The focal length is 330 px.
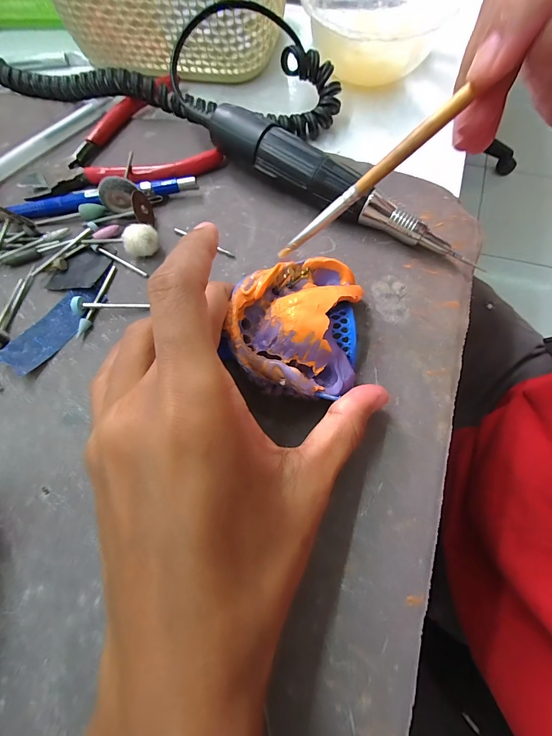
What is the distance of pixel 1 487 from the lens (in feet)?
0.51

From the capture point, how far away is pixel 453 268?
0.19m

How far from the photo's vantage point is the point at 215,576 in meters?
0.09

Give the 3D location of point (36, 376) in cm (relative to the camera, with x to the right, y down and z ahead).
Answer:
(-12.5, 0.5, 17.3)

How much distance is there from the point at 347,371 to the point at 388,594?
3.69 inches

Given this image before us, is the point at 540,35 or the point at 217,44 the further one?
the point at 217,44

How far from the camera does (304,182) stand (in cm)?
18.9

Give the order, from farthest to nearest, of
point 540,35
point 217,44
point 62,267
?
point 217,44
point 62,267
point 540,35

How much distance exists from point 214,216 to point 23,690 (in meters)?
0.24

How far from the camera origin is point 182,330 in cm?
9.9

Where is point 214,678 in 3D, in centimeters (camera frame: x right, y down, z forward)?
(-1.7, 8.5, 9.1)

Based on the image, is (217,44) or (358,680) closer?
(358,680)

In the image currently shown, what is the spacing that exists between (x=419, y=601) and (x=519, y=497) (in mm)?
222

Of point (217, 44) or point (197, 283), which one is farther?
point (217, 44)

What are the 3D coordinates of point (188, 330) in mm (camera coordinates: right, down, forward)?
(-26, -11, 100)

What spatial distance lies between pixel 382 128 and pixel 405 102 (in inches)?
1.10

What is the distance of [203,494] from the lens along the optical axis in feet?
0.30

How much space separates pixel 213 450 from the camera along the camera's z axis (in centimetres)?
9.4

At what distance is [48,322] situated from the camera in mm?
183

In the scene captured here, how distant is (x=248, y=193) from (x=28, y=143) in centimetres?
15.4

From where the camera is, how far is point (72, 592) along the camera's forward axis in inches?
5.49

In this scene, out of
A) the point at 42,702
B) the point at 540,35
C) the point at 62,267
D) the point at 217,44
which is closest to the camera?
the point at 540,35

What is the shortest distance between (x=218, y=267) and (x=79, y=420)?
110mm
